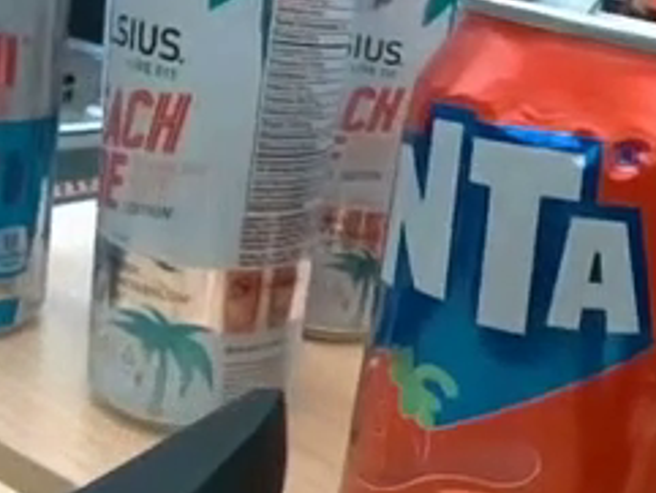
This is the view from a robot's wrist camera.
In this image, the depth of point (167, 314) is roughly 222 millimetres.
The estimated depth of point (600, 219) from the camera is 123 millimetres.
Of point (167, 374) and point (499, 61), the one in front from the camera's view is point (499, 61).
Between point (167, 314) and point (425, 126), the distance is 105 millimetres.
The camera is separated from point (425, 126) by 139 millimetres.
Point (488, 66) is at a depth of 133 millimetres.
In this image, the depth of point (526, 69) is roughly 129 millimetres.
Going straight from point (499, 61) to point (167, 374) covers 130 millimetres.
